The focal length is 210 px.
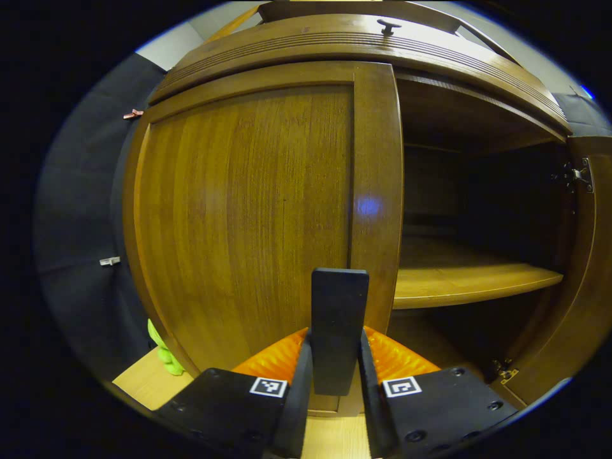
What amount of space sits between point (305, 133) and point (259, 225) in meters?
0.083

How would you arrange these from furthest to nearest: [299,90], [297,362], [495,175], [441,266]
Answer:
[495,175], [441,266], [299,90], [297,362]

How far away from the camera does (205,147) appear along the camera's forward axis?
5.70 inches

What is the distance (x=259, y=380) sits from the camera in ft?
0.209

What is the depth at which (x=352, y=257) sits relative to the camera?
0.452ft

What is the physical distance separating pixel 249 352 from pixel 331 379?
10.3cm

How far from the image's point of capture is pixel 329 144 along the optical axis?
12.9 centimetres

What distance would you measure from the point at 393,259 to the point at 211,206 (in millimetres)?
146

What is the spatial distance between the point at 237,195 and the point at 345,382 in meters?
0.178

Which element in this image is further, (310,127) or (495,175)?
(495,175)

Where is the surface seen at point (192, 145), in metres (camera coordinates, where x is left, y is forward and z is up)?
(0.103, 0.146, 0.084)

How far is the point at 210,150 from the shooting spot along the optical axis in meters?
0.144

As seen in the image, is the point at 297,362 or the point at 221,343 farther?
the point at 221,343

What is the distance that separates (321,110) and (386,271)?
0.467 feet

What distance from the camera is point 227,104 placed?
0.135 m

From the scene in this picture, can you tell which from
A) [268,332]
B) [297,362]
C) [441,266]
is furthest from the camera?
[441,266]

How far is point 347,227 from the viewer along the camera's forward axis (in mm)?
137

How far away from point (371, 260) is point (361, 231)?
1.00 inches

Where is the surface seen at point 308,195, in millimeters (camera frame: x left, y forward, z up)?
(-1, 138, 26)

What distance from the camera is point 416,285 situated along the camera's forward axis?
15.6 centimetres

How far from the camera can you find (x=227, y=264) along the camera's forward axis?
15.7cm

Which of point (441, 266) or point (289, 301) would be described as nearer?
point (289, 301)

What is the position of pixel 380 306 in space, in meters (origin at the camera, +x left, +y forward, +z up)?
(-0.056, 0.140, -0.069)
